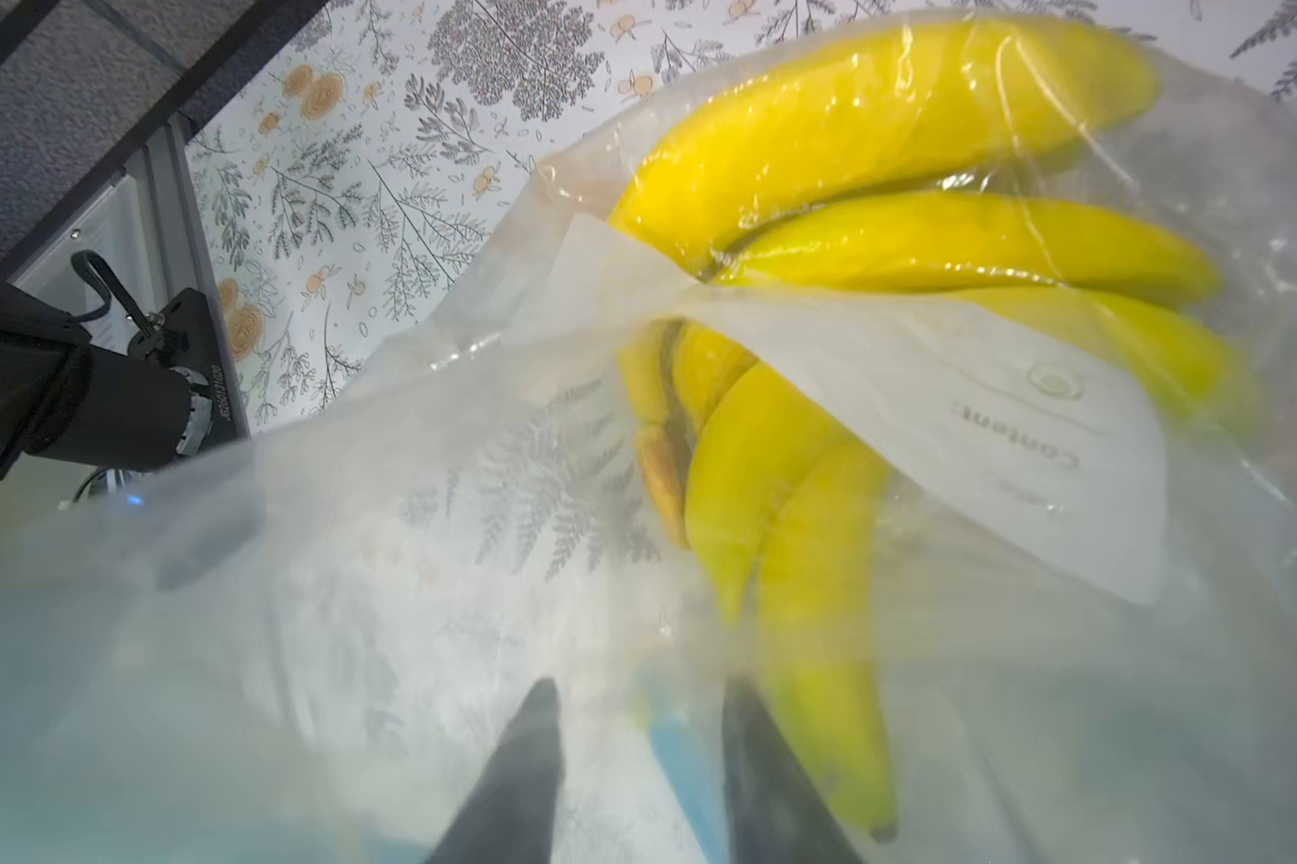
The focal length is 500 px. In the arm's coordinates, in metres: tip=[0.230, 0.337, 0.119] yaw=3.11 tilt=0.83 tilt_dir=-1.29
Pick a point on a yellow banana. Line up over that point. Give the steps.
Yellow banana: at (769, 435)
Where the gripper would land: (727, 651)
Offset right in the picture ≈ 0.025 m
Offset up in the picture ≈ 0.064 m
Picture right, in the arm's axes = (cos(yaw), sin(yaw)) = (cos(3.11), sin(3.11)) = (-1.000, 0.032)
Picture up, in the arm's axes = (-sin(yaw), cos(yaw)) = (-0.032, -1.000)
Move = offset right · picture right + offset up · picture up = 0.025 · (-1.000, 0.032) + 0.064 · (-0.032, -1.000) = (-0.027, -0.063) m
Goal = tip + move = (0.230, 0.337) + (-0.027, -0.063) = (0.203, 0.274) m
Distance to move = √((-0.027)² + (-0.063)²) = 0.069 m
Lined up before moving (within 0.02 m)? 0.069 ≥ 0.02, so no
